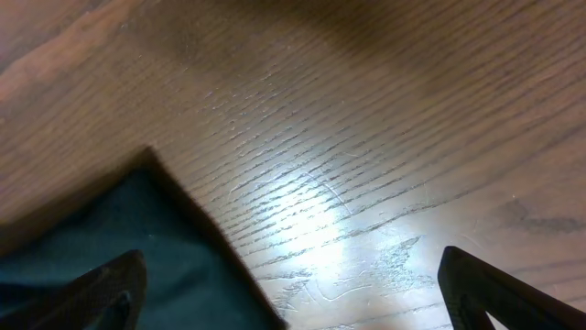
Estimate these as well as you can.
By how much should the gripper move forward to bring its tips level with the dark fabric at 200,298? Something like 8 cm.
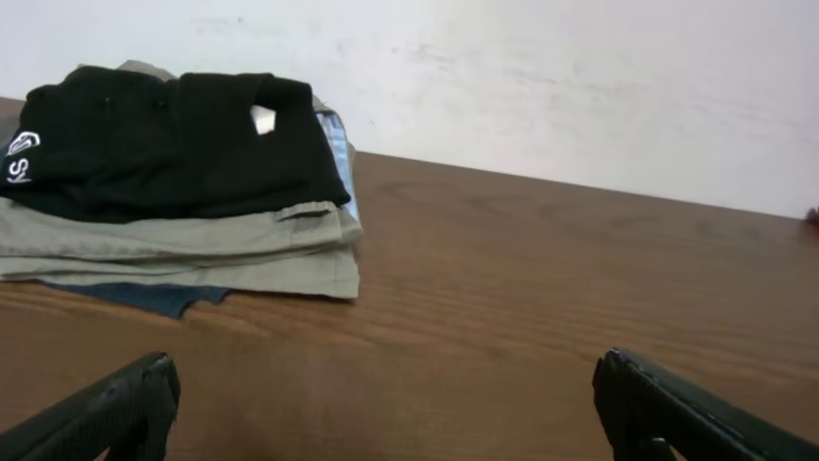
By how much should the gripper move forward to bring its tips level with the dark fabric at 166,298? Something like 19 cm.
